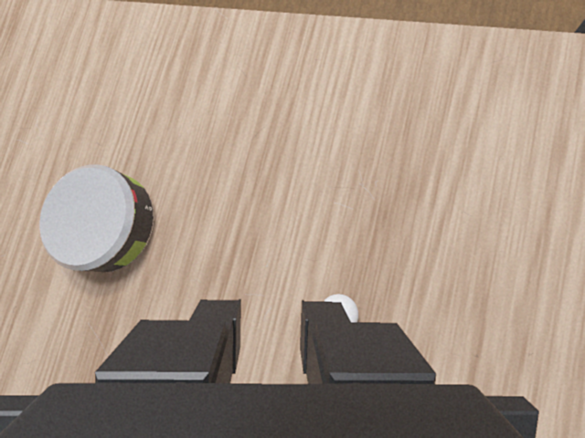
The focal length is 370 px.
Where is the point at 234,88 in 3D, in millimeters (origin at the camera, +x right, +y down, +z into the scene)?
(-50, -113, 320)

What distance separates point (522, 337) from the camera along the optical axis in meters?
0.240

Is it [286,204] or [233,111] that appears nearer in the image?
[286,204]

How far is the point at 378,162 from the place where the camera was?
0.921 feet

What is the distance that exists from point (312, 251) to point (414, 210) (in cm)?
8.0

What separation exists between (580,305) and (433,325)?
0.091 meters

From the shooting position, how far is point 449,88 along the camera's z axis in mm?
280

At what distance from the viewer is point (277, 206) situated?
0.292m

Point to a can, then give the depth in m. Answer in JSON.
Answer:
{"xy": [96, 220], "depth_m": 0.284}

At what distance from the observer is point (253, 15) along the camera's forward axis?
0.329m

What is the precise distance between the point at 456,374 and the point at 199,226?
0.706 feet

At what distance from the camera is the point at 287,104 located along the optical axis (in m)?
0.306

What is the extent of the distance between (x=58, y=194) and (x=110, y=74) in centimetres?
13.1

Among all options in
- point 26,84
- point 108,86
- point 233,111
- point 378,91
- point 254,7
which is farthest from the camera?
point 254,7

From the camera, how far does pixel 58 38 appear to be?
0.374 m

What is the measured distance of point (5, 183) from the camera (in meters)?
0.354

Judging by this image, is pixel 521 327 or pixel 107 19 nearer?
pixel 521 327

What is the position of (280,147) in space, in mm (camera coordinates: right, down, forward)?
(-10, -58, 300)
